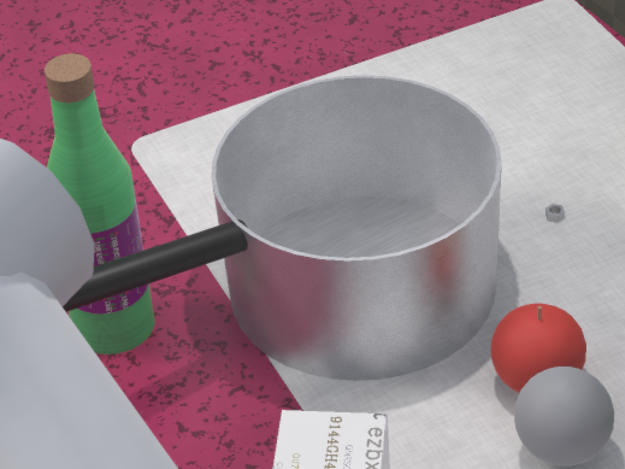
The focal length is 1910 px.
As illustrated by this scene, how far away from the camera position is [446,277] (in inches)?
50.32

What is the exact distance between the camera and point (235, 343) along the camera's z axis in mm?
1356

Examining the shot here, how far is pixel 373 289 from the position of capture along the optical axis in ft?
4.135

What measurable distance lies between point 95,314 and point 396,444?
230mm

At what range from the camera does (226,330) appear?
1.365 meters

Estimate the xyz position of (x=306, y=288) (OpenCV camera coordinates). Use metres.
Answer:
(-0.004, 0.036, 1.269)

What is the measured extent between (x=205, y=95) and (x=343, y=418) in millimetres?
461

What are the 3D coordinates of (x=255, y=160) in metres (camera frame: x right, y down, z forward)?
(-0.041, -0.054, 1.393)

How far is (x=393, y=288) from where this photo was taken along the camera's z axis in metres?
1.263

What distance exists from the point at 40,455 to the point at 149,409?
2.223ft

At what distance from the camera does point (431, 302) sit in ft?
4.216

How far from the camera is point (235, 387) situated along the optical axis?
1323 mm

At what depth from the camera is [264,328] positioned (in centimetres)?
132.5

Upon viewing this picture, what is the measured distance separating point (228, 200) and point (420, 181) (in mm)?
158

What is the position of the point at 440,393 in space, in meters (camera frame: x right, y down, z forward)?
(0.087, 0.109, 1.307)

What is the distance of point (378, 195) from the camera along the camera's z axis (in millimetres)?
1458
